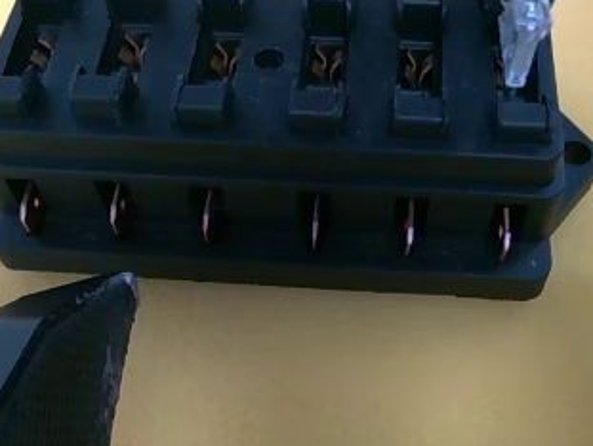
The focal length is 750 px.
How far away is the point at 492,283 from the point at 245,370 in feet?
0.137

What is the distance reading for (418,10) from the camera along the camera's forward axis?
0.382 ft

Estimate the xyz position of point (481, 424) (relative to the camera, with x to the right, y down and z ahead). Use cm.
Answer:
(2.8, 3.1, 11.3)

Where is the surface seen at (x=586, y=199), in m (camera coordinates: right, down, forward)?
(0.051, -0.004, 0.132)

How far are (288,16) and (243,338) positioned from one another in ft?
0.174

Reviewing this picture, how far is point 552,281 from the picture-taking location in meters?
0.125

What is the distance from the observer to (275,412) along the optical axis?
11.6cm

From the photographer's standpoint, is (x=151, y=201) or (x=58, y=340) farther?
(x=151, y=201)

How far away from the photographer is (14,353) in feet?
0.231

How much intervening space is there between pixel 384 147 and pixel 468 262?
0.025m

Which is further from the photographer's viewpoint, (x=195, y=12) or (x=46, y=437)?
(x=195, y=12)

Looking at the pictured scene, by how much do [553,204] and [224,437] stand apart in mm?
61

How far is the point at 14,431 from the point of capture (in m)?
0.066

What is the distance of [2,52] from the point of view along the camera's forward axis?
118 mm

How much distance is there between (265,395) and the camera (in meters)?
0.118

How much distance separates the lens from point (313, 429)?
4.51 inches

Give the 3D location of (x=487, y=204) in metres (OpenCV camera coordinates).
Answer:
(0.028, -0.003, 0.111)

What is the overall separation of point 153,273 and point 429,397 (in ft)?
0.162

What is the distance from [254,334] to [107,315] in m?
0.035

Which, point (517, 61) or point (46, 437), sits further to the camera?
point (517, 61)

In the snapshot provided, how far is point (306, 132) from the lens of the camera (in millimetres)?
109
